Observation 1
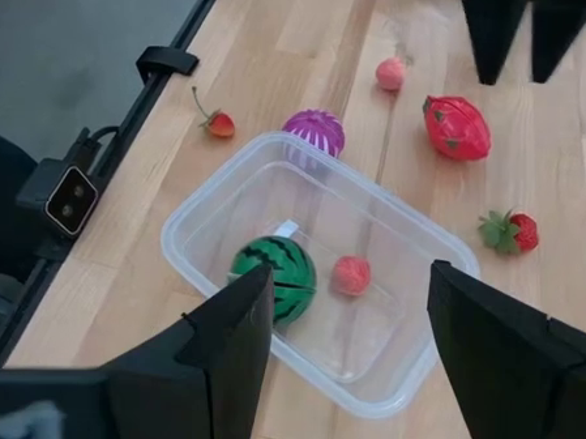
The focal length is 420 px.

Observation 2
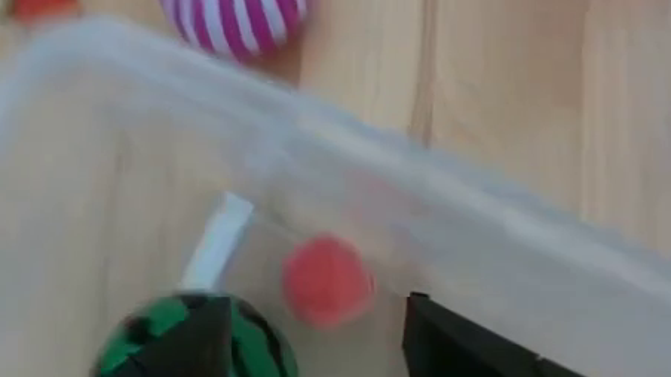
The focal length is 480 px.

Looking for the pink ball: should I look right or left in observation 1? right
